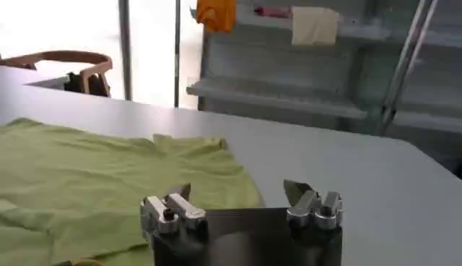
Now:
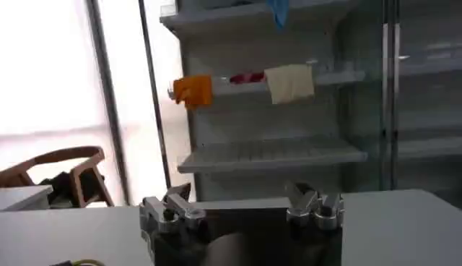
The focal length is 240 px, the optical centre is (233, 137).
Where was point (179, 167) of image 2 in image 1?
[188, 88]
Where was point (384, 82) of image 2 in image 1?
[405, 47]
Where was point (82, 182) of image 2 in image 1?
[90, 85]
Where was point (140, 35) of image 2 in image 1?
out of view
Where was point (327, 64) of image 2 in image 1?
[355, 17]
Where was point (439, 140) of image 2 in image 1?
[435, 117]
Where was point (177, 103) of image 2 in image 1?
[198, 23]
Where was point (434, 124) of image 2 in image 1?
[437, 103]
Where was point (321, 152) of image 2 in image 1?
[324, 103]
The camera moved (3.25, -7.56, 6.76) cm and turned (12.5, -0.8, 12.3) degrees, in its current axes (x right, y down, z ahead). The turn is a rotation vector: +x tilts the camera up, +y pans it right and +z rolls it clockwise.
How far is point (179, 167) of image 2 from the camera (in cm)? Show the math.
Match in image 1: (188, 88)
Lens distortion: small
With the camera's turn undone = (188, 88) rotated by (-12.5, 0.8, -12.3) degrees = (188, 151)
Parallax in y = 151 - 167 = -16 px
Pixels from centre = 151 - 137 = 14 px
Depth = (focal length * move down - pixels from centre * move ahead) / parallax = (240 * (-7.56) - 14 * 6.76) / (-16) = (-1814.4 - 94.64) / (-16) = -1909.04 / (-16) = 119.3 cm
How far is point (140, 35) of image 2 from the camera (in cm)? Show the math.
Match in image 1: out of view, so can't triangulate
Depth by eye ≈ 168.5 cm
